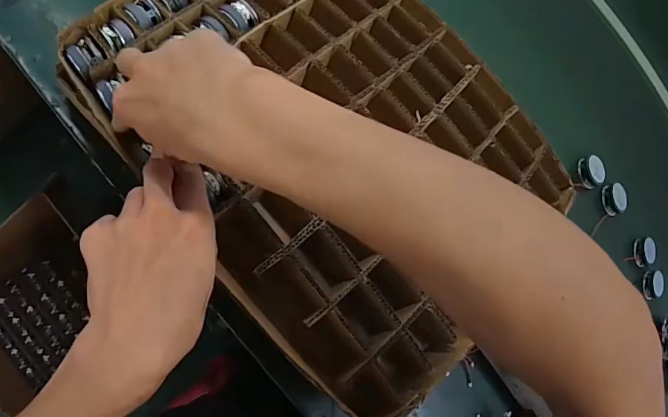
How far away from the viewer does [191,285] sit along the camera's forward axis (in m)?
0.258

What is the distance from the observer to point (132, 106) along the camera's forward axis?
0.251 meters

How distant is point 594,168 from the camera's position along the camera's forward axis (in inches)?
23.73

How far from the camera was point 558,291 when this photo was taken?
0.185 m

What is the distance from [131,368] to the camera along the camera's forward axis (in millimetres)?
224

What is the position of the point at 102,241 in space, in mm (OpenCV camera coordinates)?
(-138, 20, 247)

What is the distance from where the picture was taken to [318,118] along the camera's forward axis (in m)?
0.211

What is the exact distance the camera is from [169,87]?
0.237 metres

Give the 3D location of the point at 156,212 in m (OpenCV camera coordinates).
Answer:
(-0.108, 0.003, 0.263)

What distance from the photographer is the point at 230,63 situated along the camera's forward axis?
223 mm

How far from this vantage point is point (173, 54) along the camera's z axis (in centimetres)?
25.2

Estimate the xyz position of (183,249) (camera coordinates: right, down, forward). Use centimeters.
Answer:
(-8.9, 2.4, 25.8)
